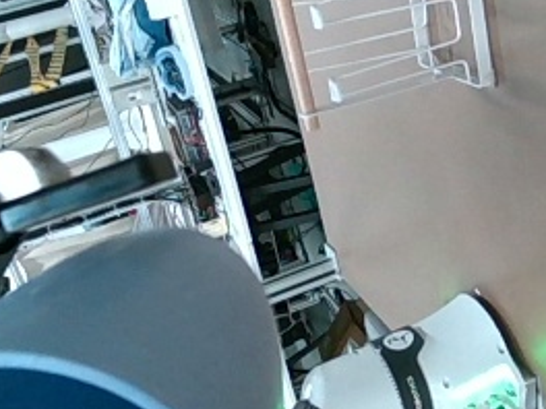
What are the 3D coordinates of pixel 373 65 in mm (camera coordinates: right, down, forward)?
(129, -179, 1017)

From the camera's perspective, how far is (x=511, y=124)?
78.7cm

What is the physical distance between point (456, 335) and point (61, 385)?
0.79 m

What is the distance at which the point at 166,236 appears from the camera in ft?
0.67

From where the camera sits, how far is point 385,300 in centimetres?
142.0

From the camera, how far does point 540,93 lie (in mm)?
714

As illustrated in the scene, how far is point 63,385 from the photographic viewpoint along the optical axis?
209 mm

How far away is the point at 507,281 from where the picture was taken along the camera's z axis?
2.994 ft

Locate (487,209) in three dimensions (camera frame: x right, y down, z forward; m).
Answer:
(0.245, 0.006, 0.903)

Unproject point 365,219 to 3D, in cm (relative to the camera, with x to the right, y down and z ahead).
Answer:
(16.1, 2.7, 138.7)

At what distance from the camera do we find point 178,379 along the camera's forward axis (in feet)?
0.45

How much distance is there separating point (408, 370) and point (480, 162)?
0.844 feet

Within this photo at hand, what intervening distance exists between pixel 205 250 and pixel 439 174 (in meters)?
0.84

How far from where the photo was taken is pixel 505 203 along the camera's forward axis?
853 mm

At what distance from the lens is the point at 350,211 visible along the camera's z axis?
1456mm
